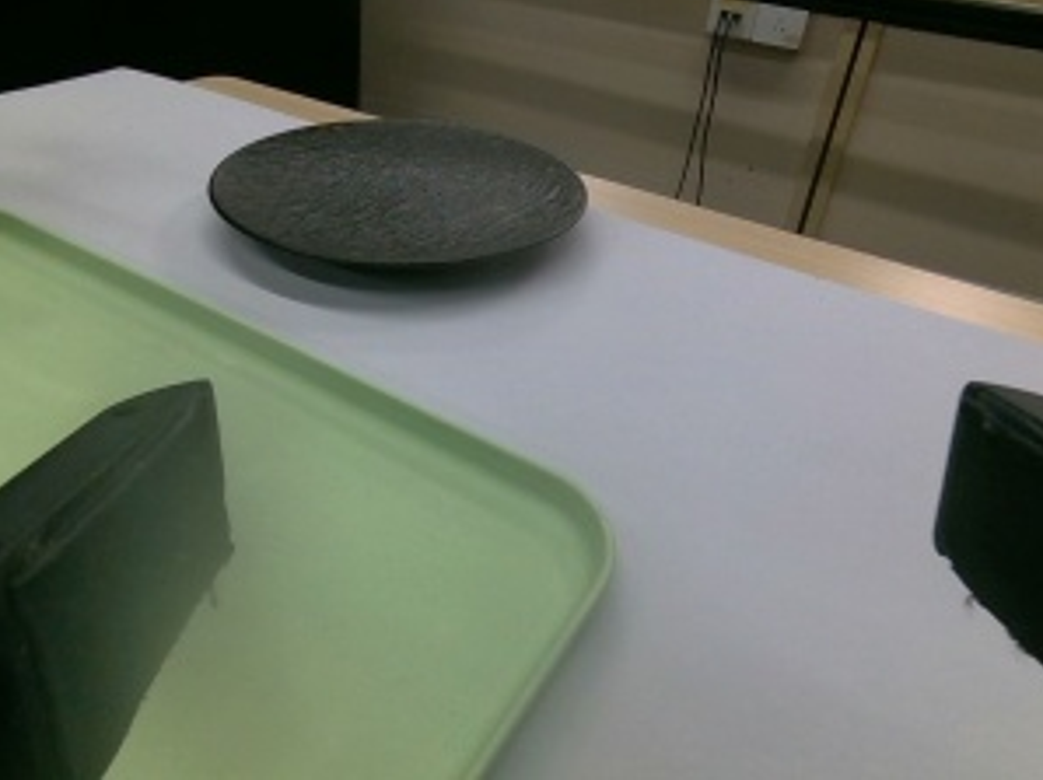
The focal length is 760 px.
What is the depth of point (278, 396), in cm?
29.1
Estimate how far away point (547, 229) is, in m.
0.398
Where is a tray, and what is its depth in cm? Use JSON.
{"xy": [124, 376], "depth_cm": 29.4}
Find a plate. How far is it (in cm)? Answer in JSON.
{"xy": [393, 197], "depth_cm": 44.7}
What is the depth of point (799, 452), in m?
0.295
